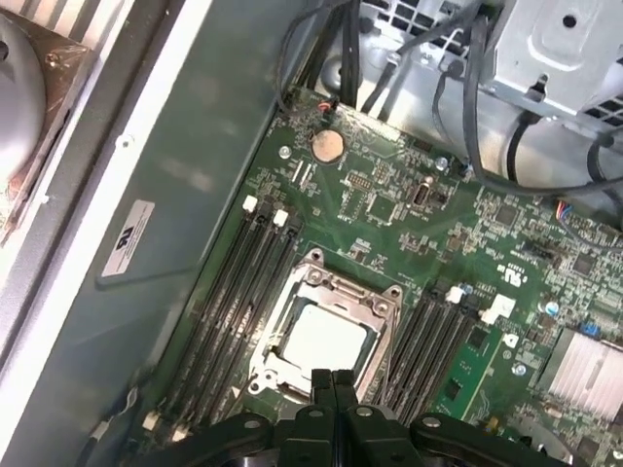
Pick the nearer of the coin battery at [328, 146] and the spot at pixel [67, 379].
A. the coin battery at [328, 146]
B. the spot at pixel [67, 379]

B.

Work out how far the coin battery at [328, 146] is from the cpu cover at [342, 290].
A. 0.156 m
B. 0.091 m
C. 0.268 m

B.

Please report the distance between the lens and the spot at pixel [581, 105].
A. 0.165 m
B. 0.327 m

A.

